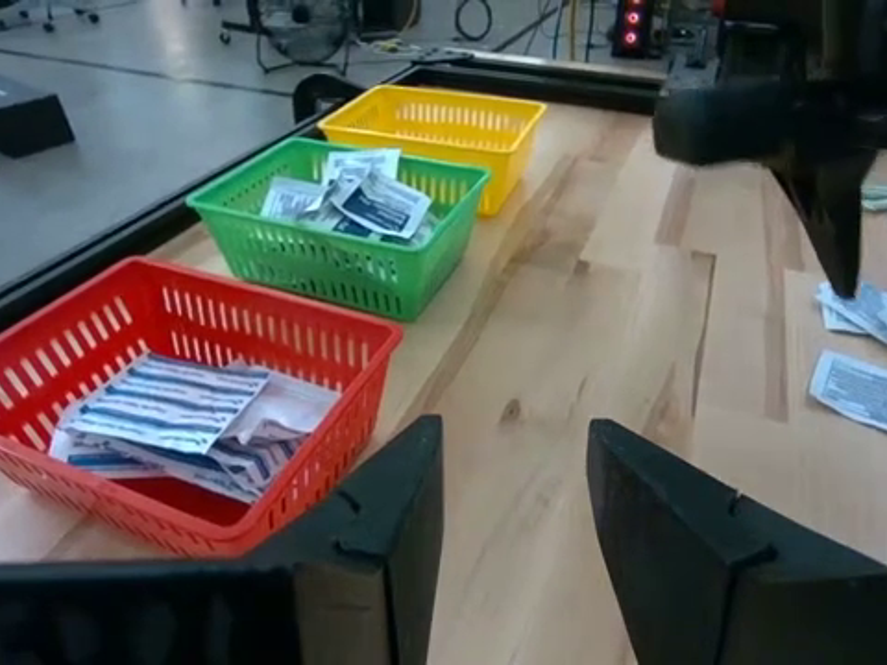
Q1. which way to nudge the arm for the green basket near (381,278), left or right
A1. left

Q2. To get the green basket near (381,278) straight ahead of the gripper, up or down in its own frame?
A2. down

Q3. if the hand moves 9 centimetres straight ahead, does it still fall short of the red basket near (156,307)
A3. yes

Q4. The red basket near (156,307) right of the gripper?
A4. no

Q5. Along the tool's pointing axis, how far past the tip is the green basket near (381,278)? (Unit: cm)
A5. ~22.2 centimetres

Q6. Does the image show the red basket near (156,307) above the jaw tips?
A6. yes

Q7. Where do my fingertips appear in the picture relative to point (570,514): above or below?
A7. above

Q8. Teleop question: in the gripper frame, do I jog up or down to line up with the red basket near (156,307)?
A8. down

